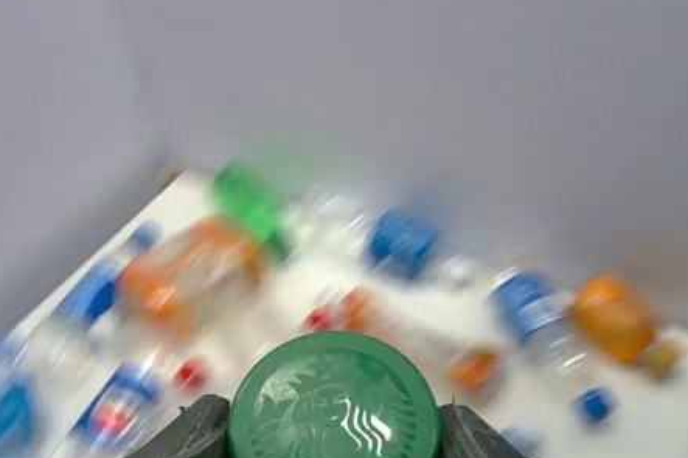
If a point cloud filter discards everything beyond a cutoff distance, which of the small orange bottle near (618, 322) or the green cap near (334, 423) could survive while the other is cut?

the green cap

Nudge the small orange bottle near (618, 322) a little leftward in the picture: are the green cap near (334, 423) and the small orange bottle near (618, 322) then further apart or closer together?

closer together

Does `assert z(the green cap near (334, 423)) <= z(the small orange bottle near (618, 322))` pass, with z the distance along the camera's optical axis?

yes

Would moving the green cap near (334, 423) a bit to the left, as the camera sees it, bring it sideways closer to the small orange bottle near (618, 322)?

no

